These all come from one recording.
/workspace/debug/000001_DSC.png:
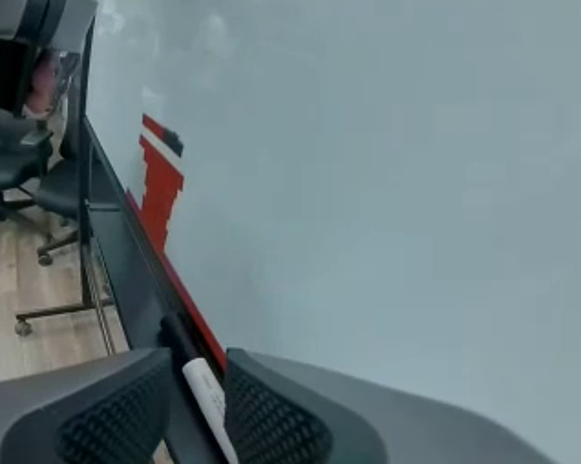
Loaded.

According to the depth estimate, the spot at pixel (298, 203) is 124 mm from the camera.
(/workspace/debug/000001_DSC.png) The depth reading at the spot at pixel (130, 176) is 280 mm.
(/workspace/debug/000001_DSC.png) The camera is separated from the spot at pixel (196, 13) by 155 mm.
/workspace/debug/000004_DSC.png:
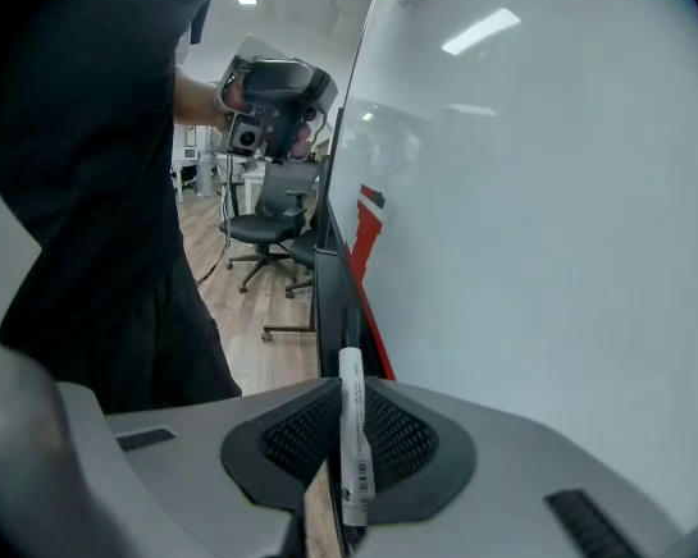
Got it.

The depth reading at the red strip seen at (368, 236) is 229 mm.
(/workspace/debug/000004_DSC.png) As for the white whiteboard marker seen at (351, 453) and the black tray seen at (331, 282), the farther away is the black tray.
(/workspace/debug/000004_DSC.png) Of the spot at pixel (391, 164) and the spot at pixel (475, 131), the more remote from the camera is the spot at pixel (391, 164).
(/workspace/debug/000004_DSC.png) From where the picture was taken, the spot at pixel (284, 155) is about 199 mm away.
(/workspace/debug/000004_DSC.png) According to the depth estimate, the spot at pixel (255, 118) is 179 mm from the camera.
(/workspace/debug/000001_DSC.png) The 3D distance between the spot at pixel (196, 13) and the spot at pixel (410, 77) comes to 161 mm.
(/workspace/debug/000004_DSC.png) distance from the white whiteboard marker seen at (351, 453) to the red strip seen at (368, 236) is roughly 208 mm
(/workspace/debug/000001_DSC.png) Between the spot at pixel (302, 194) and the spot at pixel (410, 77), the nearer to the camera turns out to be the spot at pixel (410, 77).
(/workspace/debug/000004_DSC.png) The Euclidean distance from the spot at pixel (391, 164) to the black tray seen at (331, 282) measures 164 mm.
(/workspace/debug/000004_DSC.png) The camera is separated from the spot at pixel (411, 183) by 139 mm.
